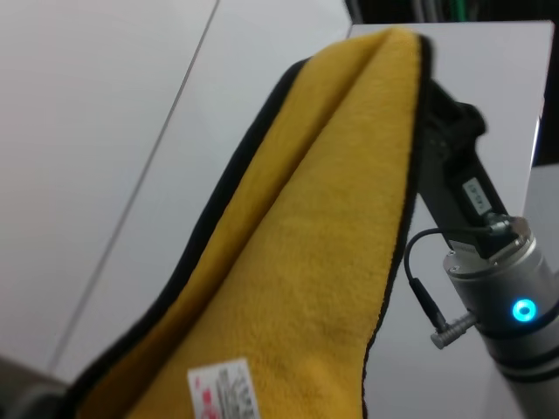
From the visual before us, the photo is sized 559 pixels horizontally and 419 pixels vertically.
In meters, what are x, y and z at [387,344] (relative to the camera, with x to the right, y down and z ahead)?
(0.173, 0.202, 0.814)

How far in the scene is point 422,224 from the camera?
2.869ft

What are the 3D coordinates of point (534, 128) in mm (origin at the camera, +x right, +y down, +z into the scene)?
(430, -137, 886)

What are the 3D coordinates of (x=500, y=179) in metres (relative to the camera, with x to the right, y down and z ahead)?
(0.364, -0.052, 0.859)

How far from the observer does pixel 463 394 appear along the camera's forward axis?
2.549ft

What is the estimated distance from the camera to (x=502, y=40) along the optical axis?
39.67 inches

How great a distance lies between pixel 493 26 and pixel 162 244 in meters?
0.770

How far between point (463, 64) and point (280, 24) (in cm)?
36.6

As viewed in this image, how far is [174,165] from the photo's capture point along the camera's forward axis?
0.704 meters

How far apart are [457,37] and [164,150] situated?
2.193 ft

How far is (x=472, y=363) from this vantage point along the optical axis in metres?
0.792

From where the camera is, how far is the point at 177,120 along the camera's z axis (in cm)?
69.8

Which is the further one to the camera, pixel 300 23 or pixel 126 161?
pixel 300 23

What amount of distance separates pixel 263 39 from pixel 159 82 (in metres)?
0.233

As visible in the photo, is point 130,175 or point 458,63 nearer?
point 130,175

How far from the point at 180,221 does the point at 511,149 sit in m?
0.550

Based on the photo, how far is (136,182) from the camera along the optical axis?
2.163 feet

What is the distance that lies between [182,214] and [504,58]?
66.4 cm

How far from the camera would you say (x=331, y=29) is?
41.03 inches

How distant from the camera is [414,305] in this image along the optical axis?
831mm
